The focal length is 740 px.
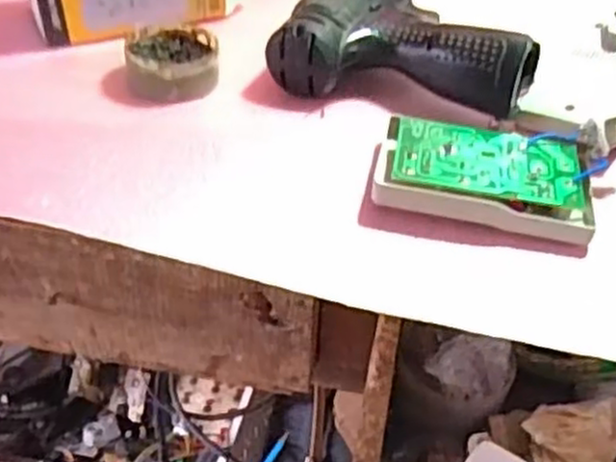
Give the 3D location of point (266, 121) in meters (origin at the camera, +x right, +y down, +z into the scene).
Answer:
(-0.024, -0.063, 0.428)

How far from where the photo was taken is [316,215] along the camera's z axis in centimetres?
38.1

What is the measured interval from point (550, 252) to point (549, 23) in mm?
193

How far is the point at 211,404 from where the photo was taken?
87.2 centimetres

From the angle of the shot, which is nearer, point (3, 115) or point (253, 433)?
point (3, 115)

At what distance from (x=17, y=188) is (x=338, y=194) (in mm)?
159

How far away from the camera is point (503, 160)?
0.384 meters

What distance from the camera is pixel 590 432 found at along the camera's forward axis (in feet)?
1.444

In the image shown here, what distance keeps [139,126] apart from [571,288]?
24.7cm

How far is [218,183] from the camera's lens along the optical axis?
1.278 feet

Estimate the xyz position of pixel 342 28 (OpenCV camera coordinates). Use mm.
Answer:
(20, -120, 435)

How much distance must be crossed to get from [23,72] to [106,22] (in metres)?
0.059

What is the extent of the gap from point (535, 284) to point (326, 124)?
15.0cm

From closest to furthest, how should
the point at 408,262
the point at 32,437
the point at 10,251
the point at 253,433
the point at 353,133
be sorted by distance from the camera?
1. the point at 408,262
2. the point at 353,133
3. the point at 10,251
4. the point at 253,433
5. the point at 32,437

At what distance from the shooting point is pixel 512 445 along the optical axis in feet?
1.511

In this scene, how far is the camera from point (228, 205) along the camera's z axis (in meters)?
0.379

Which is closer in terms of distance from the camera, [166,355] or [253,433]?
[166,355]

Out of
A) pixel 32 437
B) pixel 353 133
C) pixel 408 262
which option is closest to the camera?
pixel 408 262

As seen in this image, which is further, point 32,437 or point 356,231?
point 32,437

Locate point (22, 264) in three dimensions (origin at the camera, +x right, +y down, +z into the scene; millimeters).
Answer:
(-185, 21, 498)

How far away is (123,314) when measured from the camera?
518 millimetres

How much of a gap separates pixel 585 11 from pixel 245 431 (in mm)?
558

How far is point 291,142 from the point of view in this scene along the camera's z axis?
1.365 ft
